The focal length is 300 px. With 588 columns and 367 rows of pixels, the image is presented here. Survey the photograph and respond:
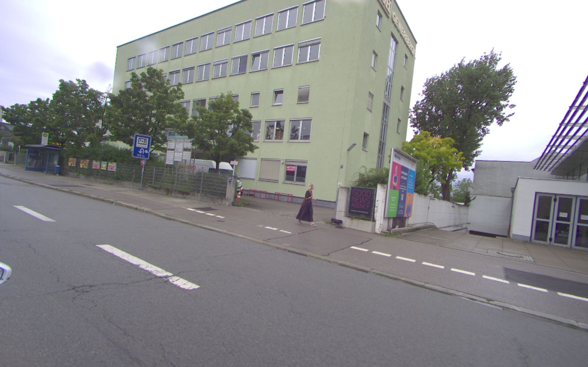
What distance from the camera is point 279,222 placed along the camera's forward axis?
13.0m

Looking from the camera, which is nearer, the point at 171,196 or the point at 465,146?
the point at 171,196

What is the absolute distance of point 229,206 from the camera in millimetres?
16757

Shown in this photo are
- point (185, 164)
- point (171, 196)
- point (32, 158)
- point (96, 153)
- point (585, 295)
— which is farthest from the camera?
point (32, 158)

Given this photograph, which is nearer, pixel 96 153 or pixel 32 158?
pixel 96 153

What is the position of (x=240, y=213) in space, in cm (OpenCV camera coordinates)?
(-264, 99, 1462)

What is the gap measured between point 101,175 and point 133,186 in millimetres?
5073

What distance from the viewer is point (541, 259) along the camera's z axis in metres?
10.3

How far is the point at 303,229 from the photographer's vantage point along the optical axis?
11744 mm

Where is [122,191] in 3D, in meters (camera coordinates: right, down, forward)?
(-11.05, 0.00, 19.34)

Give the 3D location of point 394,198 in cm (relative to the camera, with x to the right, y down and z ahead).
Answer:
(405, 28, 1236)

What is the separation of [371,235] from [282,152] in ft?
52.7

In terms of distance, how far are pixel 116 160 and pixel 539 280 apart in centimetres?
2681

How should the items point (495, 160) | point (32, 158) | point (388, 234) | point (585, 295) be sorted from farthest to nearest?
1. point (495, 160)
2. point (32, 158)
3. point (388, 234)
4. point (585, 295)

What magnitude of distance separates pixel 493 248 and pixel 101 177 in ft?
89.1

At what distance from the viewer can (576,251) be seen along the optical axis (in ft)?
46.8

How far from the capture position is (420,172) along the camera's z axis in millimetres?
16445

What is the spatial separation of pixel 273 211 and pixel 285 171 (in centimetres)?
1026

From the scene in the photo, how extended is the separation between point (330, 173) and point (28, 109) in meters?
37.4

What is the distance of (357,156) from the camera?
24.1 m

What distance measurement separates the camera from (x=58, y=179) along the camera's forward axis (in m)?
24.4

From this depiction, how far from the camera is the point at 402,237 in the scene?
12013 millimetres

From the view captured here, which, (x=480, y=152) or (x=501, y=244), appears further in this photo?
(x=480, y=152)
